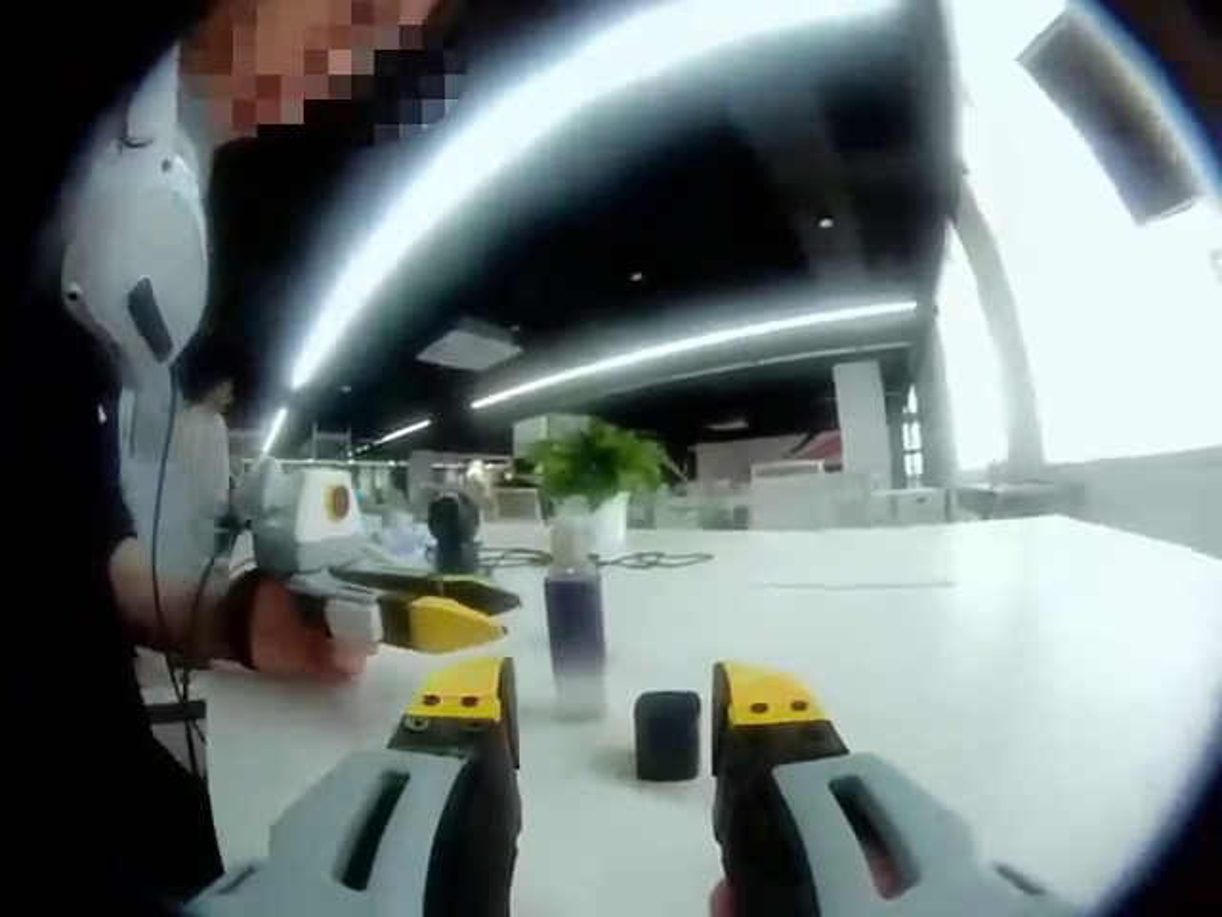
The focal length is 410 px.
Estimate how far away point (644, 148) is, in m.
1.752
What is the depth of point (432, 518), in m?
0.628
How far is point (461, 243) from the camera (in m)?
2.435
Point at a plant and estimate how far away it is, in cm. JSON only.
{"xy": [596, 463], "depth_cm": 95.2}
